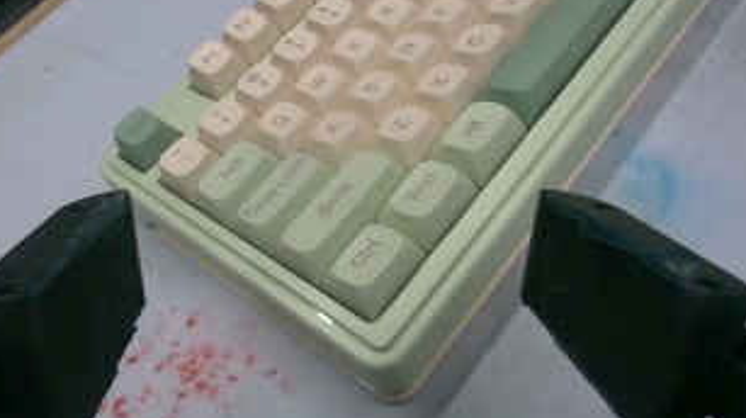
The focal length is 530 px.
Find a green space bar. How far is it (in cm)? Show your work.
Position in the image: (535, 69)
Edges: (545, 12), (591, 52)
Apparent size = √((591 - 545)² + (52 - 12)²) = 61 px
True size ≈ 1.8 cm
Distance = focal length · true size / apparent size = 530 · 1.8 / 61 = 15.6 cm
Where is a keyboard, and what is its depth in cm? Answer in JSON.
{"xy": [404, 93], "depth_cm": 16.2}
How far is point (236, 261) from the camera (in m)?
0.15
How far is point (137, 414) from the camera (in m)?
0.17
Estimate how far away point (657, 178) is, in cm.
14.6
